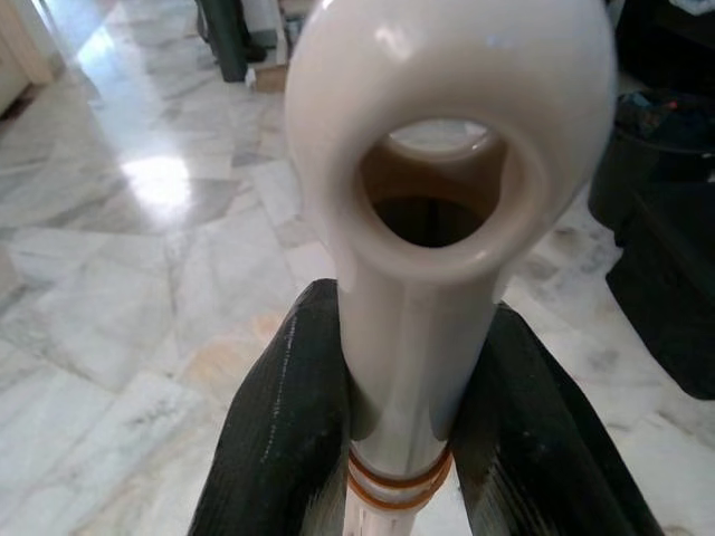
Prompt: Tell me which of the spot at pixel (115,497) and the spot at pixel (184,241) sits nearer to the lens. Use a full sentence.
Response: In this photo, of the spot at pixel (115,497) and the spot at pixel (184,241), the one closer to the camera is the spot at pixel (115,497).

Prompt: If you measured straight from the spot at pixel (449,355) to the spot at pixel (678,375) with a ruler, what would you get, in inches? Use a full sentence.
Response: Between the spot at pixel (449,355) and the spot at pixel (678,375), the distance is 39.2 inches.

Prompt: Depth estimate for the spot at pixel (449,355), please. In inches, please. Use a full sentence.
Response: The spot at pixel (449,355) is at a depth of 2.5 inches.

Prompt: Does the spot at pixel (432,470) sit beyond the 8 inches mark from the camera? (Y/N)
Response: N

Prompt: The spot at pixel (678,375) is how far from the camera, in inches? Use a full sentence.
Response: As far as I can tell, the spot at pixel (678,375) is 33.3 inches from the camera.

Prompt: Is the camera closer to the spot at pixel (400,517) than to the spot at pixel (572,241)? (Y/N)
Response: Y

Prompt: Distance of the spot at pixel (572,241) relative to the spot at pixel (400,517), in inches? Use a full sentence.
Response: In the real scene, the spot at pixel (400,517) and the spot at pixel (572,241) are separated by 45.0 inches, point to point.

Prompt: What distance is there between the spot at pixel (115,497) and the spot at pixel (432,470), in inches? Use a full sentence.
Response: A string stretched from the spot at pixel (115,497) to the spot at pixel (432,470) would measure 35.5 inches.

